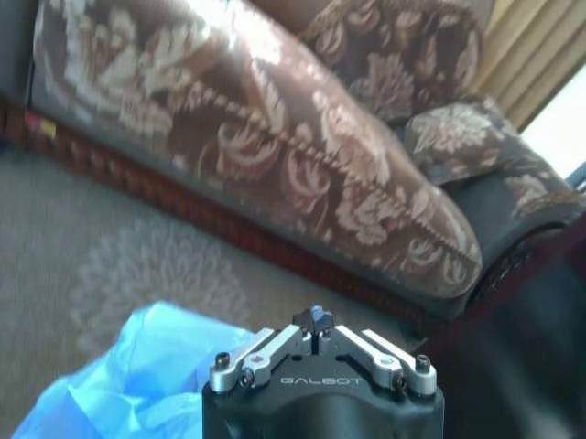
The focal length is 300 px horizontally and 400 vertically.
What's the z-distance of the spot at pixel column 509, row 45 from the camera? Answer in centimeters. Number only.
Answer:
237.6
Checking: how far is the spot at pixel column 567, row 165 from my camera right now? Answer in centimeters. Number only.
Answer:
203.2
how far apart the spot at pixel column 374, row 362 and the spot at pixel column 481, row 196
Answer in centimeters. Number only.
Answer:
121.8
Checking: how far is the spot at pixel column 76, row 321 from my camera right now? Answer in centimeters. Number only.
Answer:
64.1
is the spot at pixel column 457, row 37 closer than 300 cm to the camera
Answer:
Yes
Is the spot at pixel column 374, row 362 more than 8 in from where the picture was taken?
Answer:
No
